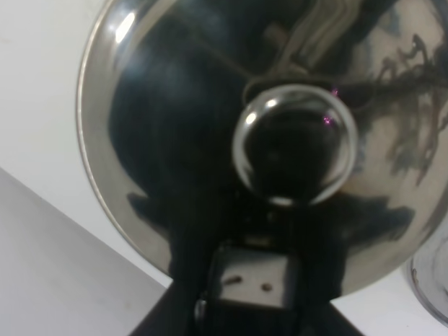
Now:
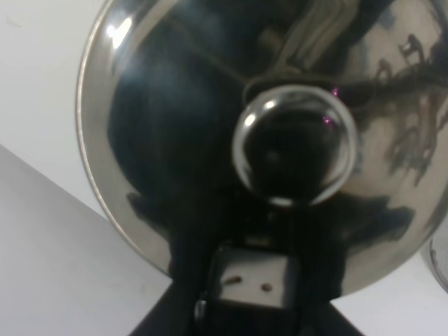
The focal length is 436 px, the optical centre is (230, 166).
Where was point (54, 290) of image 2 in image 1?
[40, 300]
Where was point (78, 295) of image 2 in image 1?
[65, 305]
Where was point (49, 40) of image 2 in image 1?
[42, 46]
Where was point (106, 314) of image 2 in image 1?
[93, 324]
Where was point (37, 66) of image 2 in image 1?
[29, 72]
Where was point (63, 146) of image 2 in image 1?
[53, 152]
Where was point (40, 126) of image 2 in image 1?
[30, 132]
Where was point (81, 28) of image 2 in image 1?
[75, 34]
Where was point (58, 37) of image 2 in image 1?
[52, 43]
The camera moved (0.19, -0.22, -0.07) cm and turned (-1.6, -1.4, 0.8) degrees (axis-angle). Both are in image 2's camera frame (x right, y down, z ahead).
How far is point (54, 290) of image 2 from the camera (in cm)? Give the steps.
Same point in image 1: (40, 300)
Lens distortion: small
Corrected for the turn = (40, 300) rotated by (1.6, 1.4, -0.8) degrees = (56, 288)
Parallax in x = 56 - 54 = 2 px, too small to triangulate
Depth by eye ~ 36.3 cm
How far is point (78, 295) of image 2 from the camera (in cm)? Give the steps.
Same point in image 1: (65, 305)
Lens distortion: small
Corrected for the turn = (65, 305) rotated by (1.6, 1.4, -0.8) degrees = (80, 293)
Parallax in x = 80 - 78 = 2 px, too small to triangulate
Depth by eye ~ 36.6 cm
